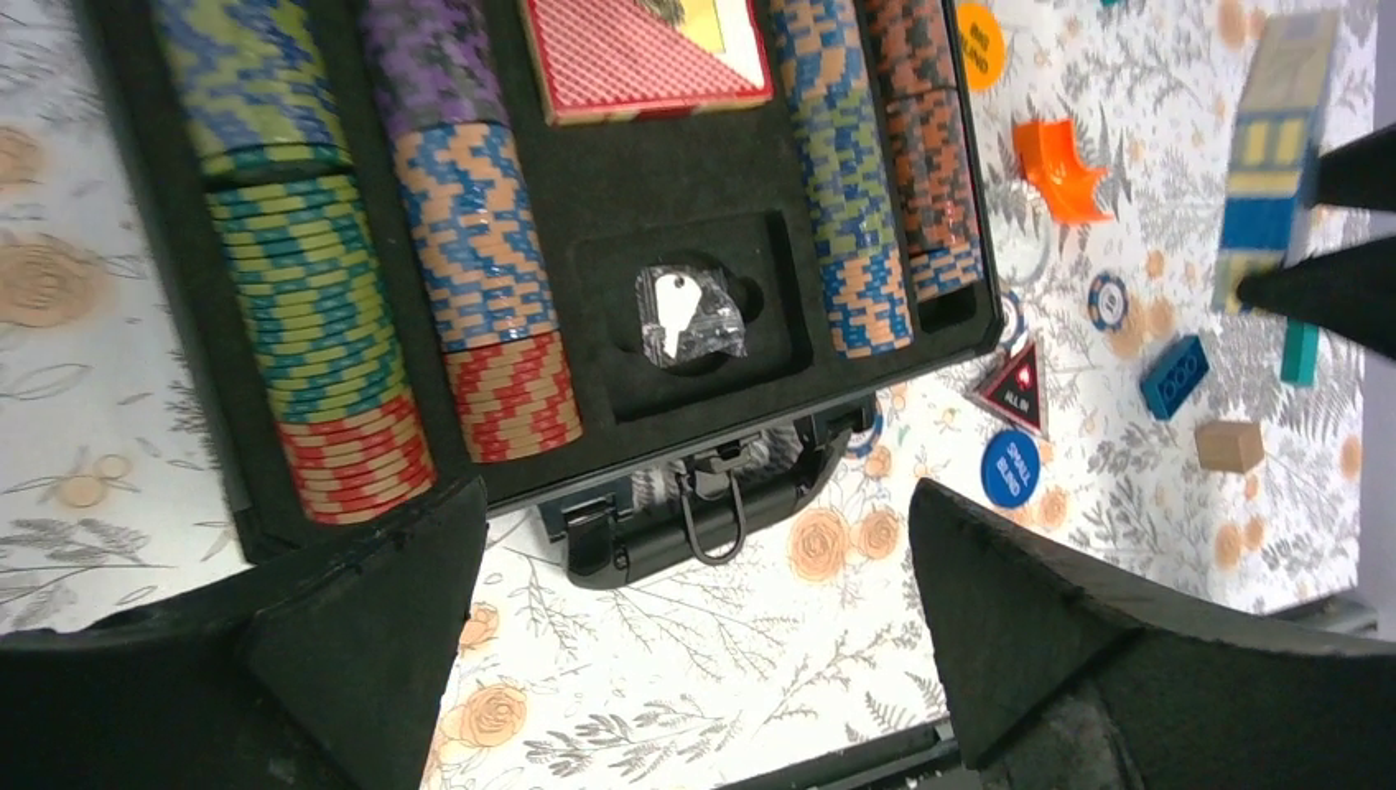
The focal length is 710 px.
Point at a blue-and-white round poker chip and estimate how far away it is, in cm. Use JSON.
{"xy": [1107, 303], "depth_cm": 47.4}
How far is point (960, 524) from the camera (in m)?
0.118
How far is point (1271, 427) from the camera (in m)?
0.584
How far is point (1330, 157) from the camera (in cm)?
28.4
